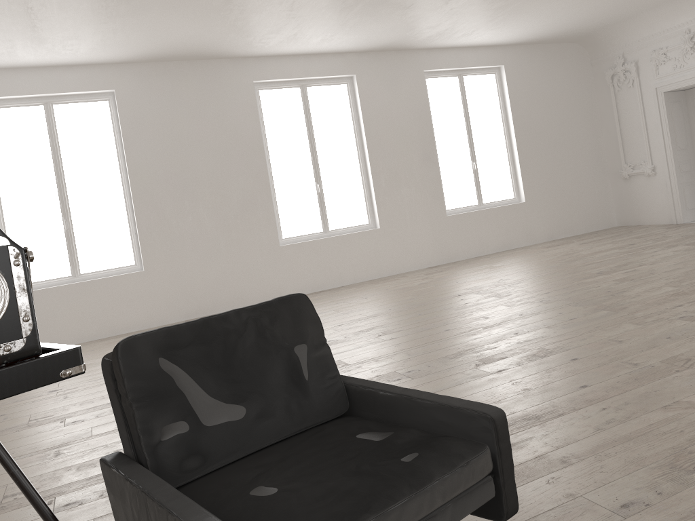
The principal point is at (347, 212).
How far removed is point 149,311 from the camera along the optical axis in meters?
8.61

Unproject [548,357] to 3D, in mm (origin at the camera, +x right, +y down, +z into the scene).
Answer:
(1419, 1025, 4230)

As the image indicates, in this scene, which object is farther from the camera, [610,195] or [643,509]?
[610,195]

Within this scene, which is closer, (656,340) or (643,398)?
(643,398)

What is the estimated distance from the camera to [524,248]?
35.9 ft

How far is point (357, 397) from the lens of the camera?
2336 mm

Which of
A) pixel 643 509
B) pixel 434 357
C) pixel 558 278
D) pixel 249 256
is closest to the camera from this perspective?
pixel 643 509

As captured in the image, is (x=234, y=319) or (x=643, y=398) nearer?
(x=234, y=319)

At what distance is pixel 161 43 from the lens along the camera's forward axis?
316 inches

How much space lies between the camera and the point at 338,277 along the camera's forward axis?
32.1 feet

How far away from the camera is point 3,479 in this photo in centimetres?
356

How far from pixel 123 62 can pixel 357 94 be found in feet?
12.2

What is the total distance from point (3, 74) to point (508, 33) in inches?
312

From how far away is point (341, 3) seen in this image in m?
7.55

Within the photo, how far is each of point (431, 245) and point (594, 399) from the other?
7203 millimetres

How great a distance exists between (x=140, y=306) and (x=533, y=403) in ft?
21.4

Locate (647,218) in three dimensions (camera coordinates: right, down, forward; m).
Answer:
(5.80, 0.12, 11.62)

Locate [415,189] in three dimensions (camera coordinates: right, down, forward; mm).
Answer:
(1176, -399, 10449)

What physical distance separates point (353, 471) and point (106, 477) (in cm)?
85

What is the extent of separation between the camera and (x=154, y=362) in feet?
6.58

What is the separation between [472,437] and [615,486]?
934 millimetres

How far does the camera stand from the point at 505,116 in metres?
11.5

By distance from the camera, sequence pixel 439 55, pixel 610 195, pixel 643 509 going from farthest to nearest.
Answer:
pixel 610 195, pixel 439 55, pixel 643 509
